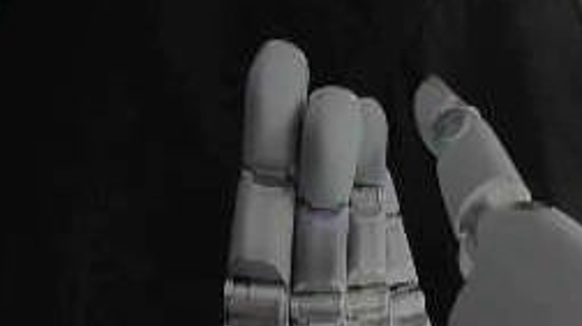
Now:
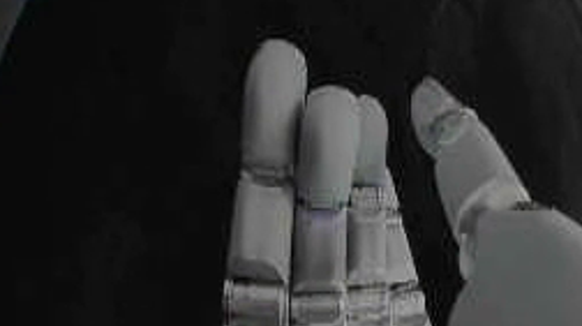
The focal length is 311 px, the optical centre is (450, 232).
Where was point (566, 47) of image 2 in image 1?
[564, 37]
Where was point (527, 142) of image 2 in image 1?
[522, 129]
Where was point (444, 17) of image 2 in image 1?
out of view
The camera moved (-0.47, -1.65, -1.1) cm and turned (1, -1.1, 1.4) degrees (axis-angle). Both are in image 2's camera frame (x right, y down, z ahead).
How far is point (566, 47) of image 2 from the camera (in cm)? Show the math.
Same point in image 1: (564, 37)
Lens distortion: too large to triangulate
Depth by eye ≈ 89.3 cm
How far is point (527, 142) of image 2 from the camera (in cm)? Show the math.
Same point in image 1: (522, 129)
Lens distortion: too large to triangulate
Depth by eye ≈ 81.0 cm
